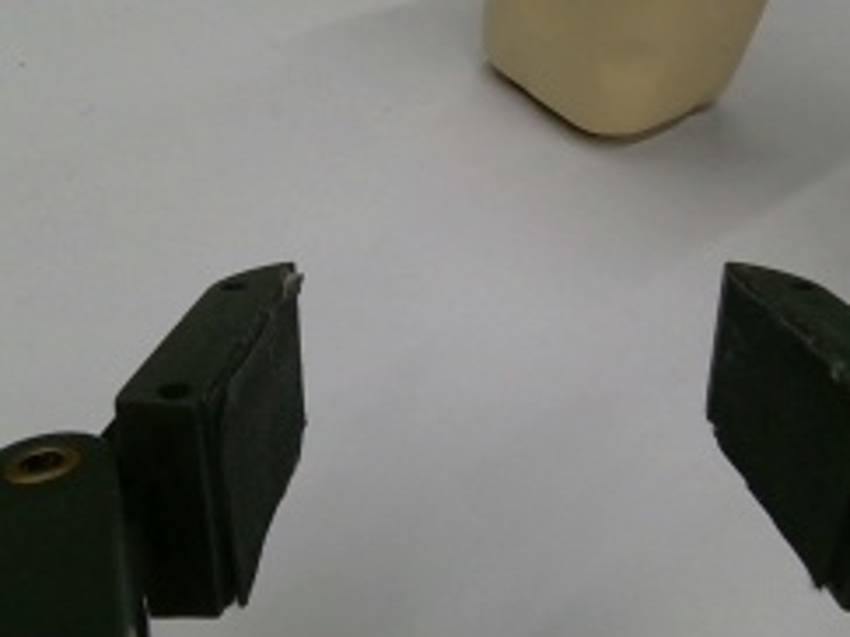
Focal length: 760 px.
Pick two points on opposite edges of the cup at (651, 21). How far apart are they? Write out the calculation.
Physical span ≈ 10.0 cm
Opposite edges: (484, 21), (757, 21)
Span in the image = 757 − 484 = 273 px
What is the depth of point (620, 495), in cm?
18.6
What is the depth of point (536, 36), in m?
0.273
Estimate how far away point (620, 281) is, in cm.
23.7
